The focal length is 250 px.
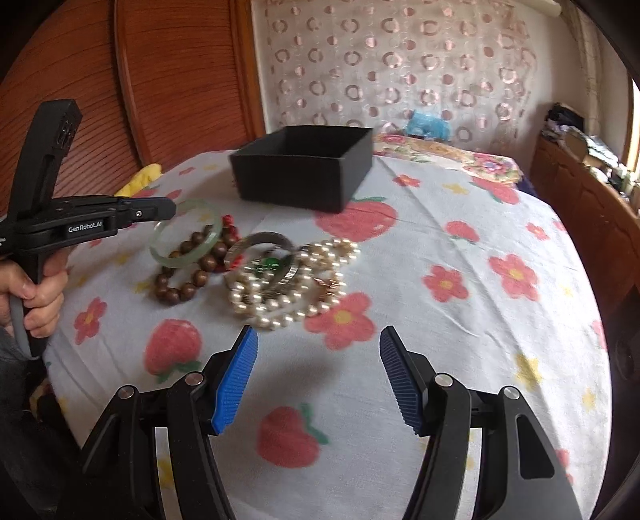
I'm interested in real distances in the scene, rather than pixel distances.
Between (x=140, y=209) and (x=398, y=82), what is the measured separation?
2.066m

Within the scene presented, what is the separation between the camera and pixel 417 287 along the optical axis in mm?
162

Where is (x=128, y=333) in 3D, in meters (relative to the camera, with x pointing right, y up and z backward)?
(-0.151, -0.050, -0.147)

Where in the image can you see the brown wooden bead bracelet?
[182, 290]

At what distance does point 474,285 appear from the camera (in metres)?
0.157

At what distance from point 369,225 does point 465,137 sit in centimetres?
198.2

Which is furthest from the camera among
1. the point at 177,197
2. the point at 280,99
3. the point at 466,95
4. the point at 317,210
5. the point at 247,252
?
the point at 280,99

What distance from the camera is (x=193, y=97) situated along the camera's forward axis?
799 mm

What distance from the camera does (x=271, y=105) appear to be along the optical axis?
6.329 ft

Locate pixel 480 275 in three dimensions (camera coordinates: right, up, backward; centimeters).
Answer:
(12.6, -0.4, -16.3)

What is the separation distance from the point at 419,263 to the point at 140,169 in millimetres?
1043

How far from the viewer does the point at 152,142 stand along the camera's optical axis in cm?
71.1

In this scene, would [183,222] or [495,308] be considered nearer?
[495,308]

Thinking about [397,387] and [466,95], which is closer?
[397,387]

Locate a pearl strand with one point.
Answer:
[288, 304]

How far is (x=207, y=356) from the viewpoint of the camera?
5.34 inches

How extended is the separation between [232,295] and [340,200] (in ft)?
0.420

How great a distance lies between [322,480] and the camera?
0.276ft

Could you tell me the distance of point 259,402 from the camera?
0.115m

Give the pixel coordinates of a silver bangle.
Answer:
(261, 238)
